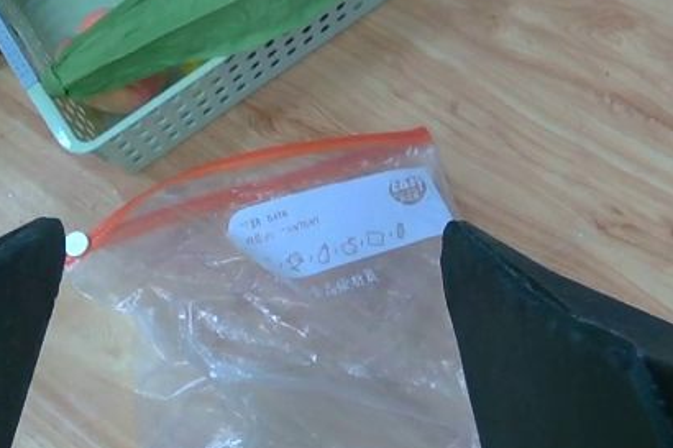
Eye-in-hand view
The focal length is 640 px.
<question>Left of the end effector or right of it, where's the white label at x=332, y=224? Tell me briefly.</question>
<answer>Compared with the jaws, the white label at x=332, y=224 is off to the right.</answer>
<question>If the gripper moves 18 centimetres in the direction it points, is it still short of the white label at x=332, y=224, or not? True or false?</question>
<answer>False</answer>
